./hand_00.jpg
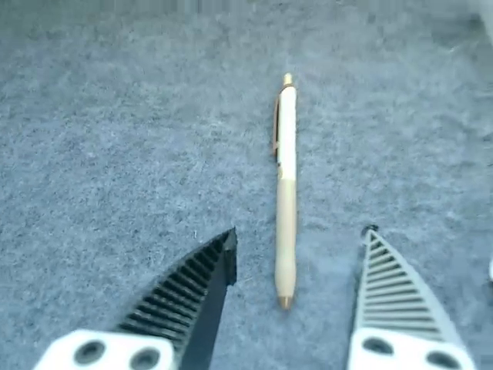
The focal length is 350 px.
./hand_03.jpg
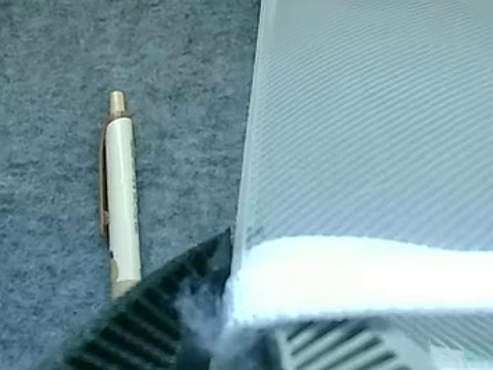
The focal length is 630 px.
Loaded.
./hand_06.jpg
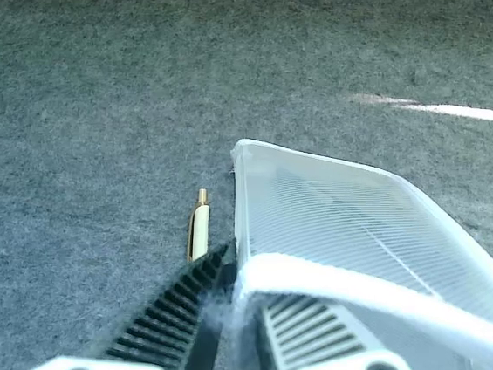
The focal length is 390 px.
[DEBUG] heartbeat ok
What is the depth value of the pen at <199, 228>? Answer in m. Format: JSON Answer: {"value_m": 0.267}
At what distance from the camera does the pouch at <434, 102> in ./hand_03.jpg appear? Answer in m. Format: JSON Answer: {"value_m": 0.233}
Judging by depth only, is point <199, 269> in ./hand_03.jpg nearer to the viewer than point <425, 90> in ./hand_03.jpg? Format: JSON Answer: {"value": true}
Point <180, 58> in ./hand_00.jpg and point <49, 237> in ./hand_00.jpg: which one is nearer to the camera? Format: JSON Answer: {"value": "point <49, 237> in ./hand_00.jpg"}
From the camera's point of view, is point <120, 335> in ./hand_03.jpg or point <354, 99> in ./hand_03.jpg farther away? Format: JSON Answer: {"value": "point <354, 99> in ./hand_03.jpg"}
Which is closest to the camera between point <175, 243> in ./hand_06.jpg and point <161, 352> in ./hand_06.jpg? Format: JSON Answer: {"value": "point <161, 352> in ./hand_06.jpg"}
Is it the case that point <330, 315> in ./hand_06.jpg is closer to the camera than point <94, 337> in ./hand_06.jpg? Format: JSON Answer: {"value": true}
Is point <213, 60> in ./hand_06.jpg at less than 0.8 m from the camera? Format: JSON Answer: {"value": true}
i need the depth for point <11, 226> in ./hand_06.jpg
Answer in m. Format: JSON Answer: {"value_m": 0.276}
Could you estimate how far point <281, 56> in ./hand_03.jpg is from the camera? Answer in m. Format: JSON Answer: {"value_m": 0.248}
